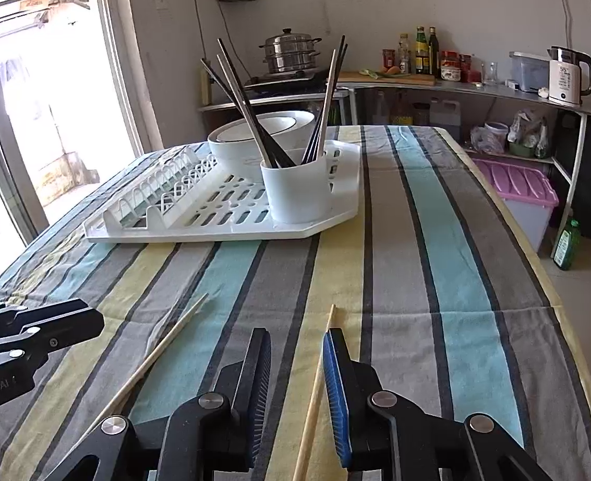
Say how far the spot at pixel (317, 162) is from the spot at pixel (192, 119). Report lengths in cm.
Around 131.6 cm
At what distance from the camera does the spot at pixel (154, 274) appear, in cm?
Around 30.5 cm
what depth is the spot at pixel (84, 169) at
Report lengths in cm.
Around 291.7 cm
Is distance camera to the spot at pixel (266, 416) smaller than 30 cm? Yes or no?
Yes
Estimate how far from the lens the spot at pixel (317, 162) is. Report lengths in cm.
Around 30.1 cm
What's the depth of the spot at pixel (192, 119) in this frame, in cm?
Around 140.4 cm
